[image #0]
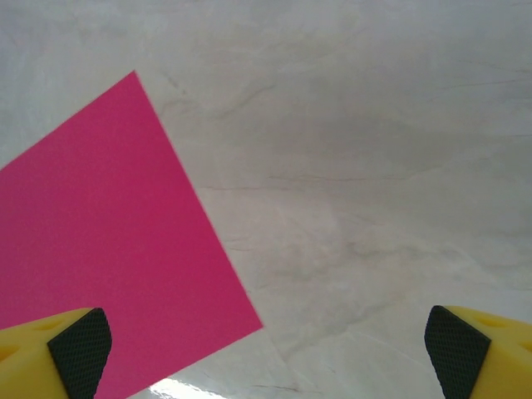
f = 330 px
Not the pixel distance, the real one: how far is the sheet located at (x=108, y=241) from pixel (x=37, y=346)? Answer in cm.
15.9
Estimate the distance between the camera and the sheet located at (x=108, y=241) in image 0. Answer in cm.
21.7
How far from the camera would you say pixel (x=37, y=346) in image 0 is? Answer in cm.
6.8
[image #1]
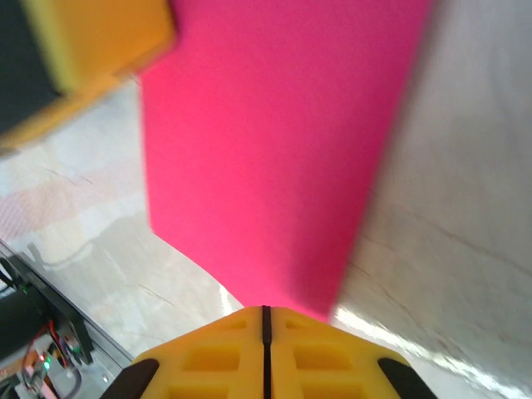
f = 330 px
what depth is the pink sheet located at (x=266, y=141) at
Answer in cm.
9.4
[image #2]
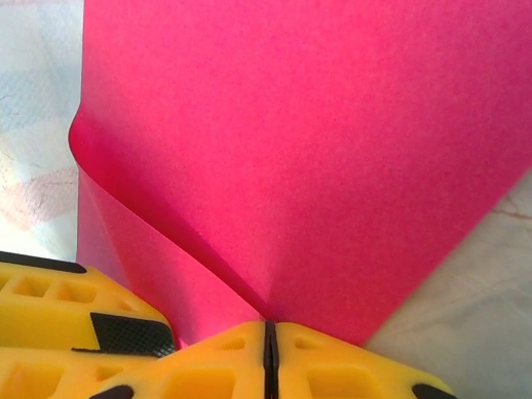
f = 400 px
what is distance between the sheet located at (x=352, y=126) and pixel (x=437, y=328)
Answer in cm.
3.6
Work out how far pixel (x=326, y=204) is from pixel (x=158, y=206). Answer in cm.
5.1
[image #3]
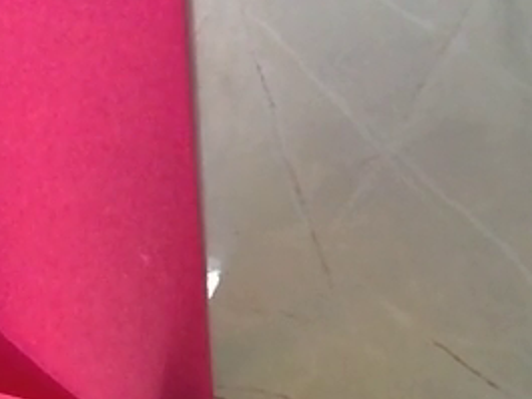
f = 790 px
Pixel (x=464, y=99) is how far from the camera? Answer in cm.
7.1
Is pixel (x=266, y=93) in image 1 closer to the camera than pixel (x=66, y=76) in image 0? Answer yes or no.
Yes.
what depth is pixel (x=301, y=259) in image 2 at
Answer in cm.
8.0
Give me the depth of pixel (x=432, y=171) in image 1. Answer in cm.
6.9
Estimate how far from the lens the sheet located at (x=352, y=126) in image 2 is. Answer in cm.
6.2
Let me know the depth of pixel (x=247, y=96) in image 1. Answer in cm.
9.2
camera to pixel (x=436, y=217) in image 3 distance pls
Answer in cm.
7.5
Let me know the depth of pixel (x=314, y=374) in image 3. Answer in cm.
8.6
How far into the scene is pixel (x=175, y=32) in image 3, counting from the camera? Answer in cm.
8.0
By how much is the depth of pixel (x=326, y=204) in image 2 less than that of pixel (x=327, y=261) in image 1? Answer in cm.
2.5
